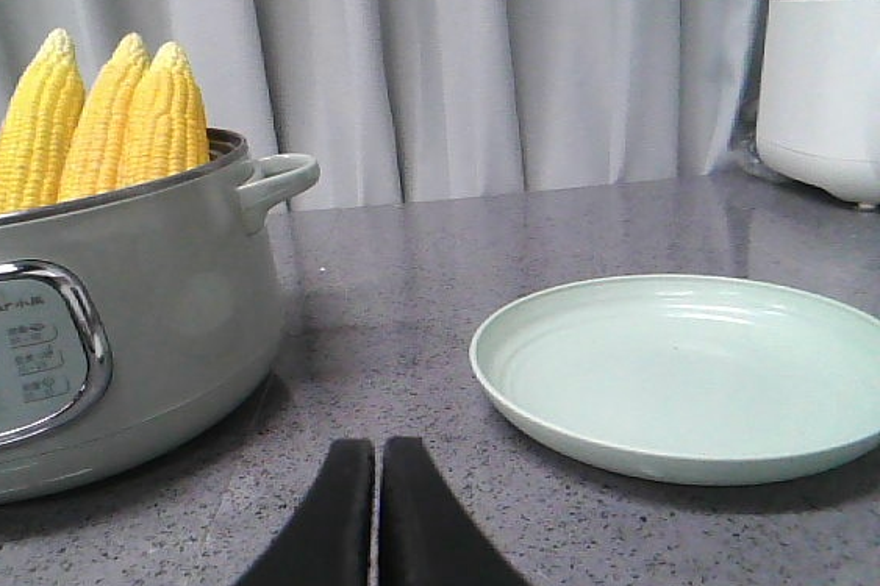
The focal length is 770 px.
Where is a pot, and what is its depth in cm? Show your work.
Location: (178, 310)
Endpoints: (59, 206), (140, 463)
Span in the image = sqrt((140 - 59)**2 + (463 - 206)**2) = 269 px
Real span ~ 11.9 cm
Distance from the camera = focal length * real span / span in the image = 770 * 11.9 / 269 = 34.1 cm
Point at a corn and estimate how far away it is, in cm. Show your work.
Location: (53, 125)
Endpoints: (6, 117), (72, 136)
Span in the image = sqrt((72 - 6)**2 + (136 - 117)**2) = 69 px
Real span ~ 3.8 cm
Distance from the camera = focal length * real span / span in the image = 770 * 3.8 / 69 = 42.4 cm
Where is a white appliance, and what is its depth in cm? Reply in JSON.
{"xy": [827, 77], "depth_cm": 60.5}
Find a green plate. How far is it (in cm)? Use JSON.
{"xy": [686, 374], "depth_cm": 39.1}
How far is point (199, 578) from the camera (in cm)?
29.6
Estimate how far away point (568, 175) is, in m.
0.804
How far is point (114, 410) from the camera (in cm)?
32.5
